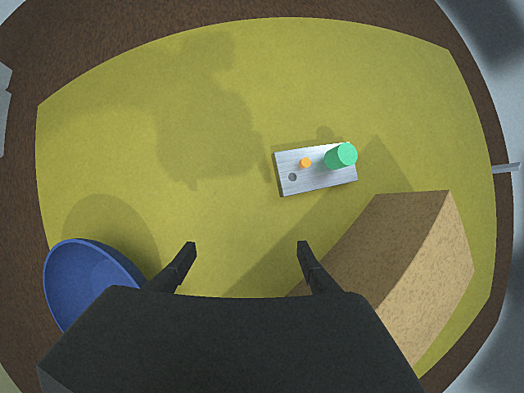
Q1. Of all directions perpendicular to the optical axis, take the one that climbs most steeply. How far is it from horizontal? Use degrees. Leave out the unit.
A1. 9

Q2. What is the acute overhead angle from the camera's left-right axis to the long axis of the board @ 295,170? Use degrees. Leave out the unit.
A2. 12

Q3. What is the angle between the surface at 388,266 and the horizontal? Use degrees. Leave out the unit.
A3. 90

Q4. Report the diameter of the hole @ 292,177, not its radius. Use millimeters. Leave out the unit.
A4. 9

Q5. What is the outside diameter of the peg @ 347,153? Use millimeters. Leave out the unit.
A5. 23

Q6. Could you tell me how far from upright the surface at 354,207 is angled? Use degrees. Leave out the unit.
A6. 90

